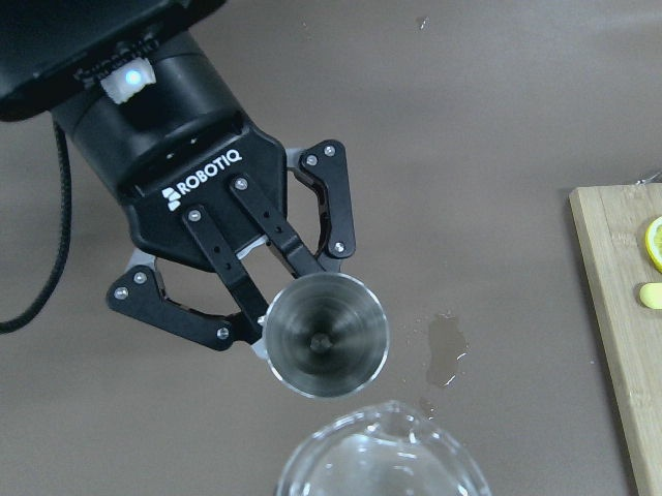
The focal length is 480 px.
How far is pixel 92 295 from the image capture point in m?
0.420

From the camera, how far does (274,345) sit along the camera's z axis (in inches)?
7.63

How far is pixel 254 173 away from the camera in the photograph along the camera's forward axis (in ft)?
0.775

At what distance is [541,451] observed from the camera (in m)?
0.375

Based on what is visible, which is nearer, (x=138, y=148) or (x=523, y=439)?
(x=138, y=148)

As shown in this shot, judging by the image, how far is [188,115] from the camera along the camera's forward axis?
209 mm

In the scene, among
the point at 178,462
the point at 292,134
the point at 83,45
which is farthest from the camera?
the point at 292,134

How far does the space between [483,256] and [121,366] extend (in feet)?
1.071

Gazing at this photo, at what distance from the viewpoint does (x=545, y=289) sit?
1.376ft

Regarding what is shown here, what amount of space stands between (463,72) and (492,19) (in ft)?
0.269

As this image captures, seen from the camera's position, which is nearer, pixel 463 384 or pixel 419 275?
pixel 463 384

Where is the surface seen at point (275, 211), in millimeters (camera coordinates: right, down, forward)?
(-27, -17, 232)

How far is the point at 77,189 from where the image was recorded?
456 millimetres

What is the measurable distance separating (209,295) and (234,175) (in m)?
0.210

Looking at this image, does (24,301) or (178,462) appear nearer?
(178,462)

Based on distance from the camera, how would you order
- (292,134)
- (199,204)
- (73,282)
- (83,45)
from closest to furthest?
(83,45)
(199,204)
(73,282)
(292,134)

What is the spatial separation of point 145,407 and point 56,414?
7.2 cm

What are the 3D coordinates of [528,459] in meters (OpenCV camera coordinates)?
(0.153, 0.166, 0.373)

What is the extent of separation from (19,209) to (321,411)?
33.8 centimetres

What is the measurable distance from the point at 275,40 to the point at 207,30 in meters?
0.077

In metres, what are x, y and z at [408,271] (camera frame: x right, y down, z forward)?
(0.068, 0.022, 0.426)

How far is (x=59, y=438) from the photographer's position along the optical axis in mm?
380

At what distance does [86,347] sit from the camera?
405 millimetres
